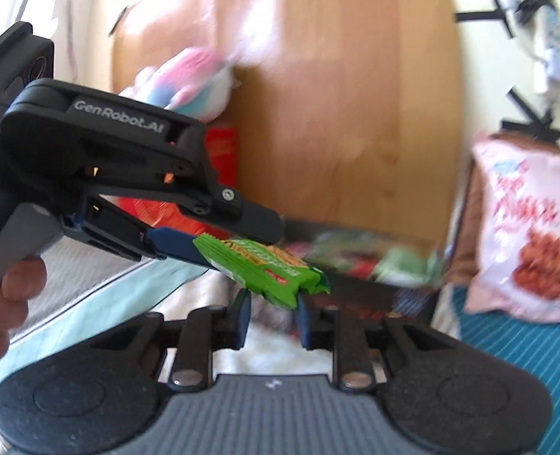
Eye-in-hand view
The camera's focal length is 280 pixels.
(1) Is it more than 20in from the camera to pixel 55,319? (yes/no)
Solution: No
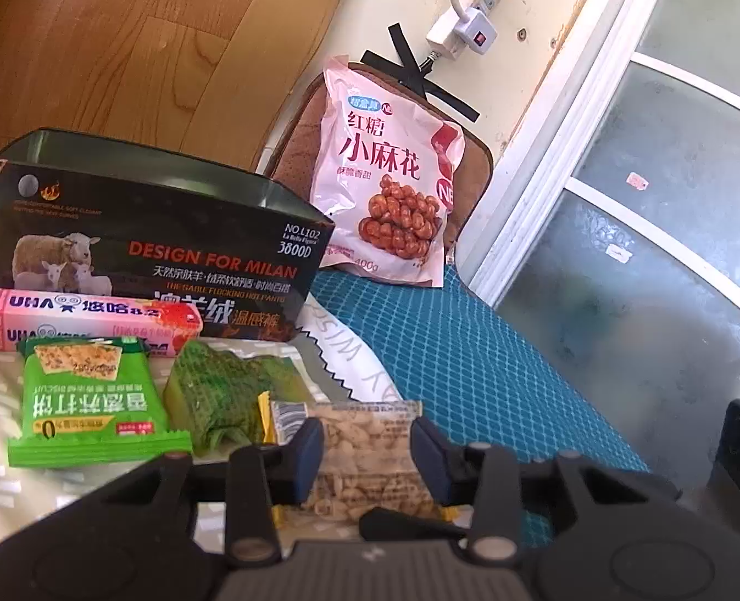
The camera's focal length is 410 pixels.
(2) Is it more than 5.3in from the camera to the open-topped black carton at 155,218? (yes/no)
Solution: Yes
